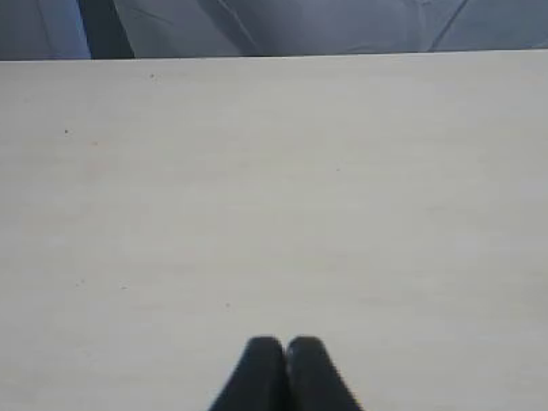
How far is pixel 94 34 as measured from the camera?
85.0 cm

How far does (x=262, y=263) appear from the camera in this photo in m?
0.410

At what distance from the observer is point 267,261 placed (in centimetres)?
41.2

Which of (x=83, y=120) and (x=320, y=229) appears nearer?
(x=320, y=229)

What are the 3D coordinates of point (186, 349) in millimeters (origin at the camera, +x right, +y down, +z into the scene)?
(-46, 76, 356)

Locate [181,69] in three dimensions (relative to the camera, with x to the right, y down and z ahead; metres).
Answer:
(-0.094, -0.137, 0.674)

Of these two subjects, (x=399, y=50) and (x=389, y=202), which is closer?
(x=389, y=202)

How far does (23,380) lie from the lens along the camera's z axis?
0.345 meters

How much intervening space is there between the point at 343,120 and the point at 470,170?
124mm

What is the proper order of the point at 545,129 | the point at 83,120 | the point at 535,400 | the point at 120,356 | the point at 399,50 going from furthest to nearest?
the point at 399,50 > the point at 83,120 > the point at 545,129 > the point at 120,356 > the point at 535,400

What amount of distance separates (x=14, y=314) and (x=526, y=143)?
380 millimetres

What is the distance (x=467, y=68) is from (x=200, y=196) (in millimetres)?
309

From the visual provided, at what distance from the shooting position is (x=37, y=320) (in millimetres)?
381

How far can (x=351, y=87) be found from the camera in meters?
0.616

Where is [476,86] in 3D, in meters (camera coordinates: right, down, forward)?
(0.182, -0.107, 0.599)

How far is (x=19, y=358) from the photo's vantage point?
1.175 feet

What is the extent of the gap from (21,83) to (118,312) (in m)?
0.378

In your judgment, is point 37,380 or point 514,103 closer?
point 37,380

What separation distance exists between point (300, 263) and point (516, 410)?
5.86 inches

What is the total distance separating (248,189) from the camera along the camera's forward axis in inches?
18.98

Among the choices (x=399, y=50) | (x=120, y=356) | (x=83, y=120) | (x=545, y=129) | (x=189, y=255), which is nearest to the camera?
(x=120, y=356)

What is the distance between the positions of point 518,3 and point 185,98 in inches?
16.77

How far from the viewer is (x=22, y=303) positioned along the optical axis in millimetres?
395
